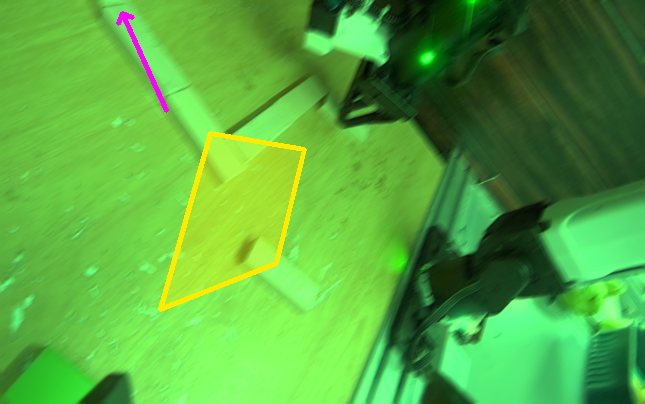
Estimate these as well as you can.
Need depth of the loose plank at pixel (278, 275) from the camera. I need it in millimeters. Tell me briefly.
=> Maybe 301 mm.
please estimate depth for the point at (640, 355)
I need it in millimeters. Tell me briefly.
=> Somewhere near 726 mm.
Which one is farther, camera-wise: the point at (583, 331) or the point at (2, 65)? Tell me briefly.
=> Looks like the point at (583, 331).
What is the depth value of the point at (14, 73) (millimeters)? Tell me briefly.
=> The camera is 216 mm from the point at (14, 73).
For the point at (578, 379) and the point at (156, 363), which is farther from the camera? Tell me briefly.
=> The point at (578, 379), by depth.
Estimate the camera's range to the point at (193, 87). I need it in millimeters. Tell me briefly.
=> Roughly 325 mm.
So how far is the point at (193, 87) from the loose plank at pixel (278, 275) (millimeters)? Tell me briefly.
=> That's roughly 192 mm.
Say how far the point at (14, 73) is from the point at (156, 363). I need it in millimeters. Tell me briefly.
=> About 222 mm.
